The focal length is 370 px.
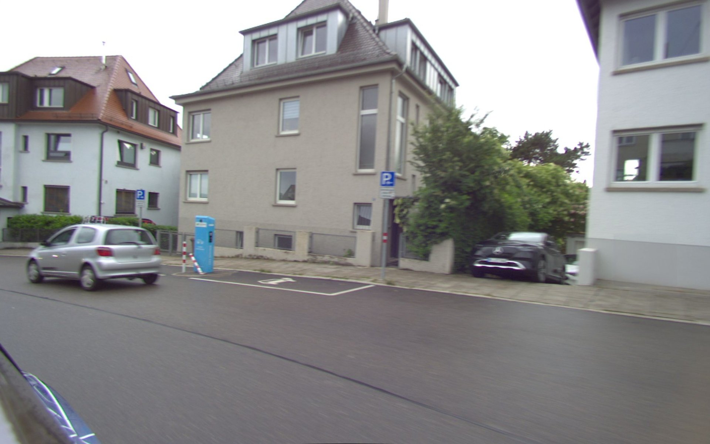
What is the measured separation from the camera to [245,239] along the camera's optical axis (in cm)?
1588

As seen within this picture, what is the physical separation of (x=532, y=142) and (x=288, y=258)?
1167 inches

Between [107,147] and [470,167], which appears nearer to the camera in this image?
[470,167]

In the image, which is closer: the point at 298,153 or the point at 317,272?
the point at 317,272

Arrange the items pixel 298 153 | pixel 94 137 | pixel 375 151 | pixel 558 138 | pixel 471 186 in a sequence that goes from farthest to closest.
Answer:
pixel 558 138, pixel 94 137, pixel 298 153, pixel 375 151, pixel 471 186

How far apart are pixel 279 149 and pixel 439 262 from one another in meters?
8.74

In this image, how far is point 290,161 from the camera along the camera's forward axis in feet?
52.2

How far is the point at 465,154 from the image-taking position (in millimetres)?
11093

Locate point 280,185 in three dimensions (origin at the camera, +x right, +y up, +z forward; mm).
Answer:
(-3107, 1520, 16526)

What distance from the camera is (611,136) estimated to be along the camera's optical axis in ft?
32.1

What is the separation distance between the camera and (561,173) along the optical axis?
18070mm

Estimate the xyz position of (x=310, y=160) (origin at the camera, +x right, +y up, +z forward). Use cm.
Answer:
(-161, 244, 1537)

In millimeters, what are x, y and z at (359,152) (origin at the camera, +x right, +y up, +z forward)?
(376, 2607, 14429)

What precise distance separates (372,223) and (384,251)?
3019 millimetres

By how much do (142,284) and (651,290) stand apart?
482 inches

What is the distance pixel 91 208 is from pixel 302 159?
1446cm

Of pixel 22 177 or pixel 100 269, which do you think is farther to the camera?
pixel 22 177

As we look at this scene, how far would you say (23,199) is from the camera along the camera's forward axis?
73.4 feet

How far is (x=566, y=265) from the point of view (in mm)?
12405

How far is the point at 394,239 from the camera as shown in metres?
15.4

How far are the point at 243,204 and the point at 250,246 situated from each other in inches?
97.2

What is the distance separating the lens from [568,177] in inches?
706

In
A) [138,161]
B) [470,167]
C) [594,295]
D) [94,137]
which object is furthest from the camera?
[138,161]
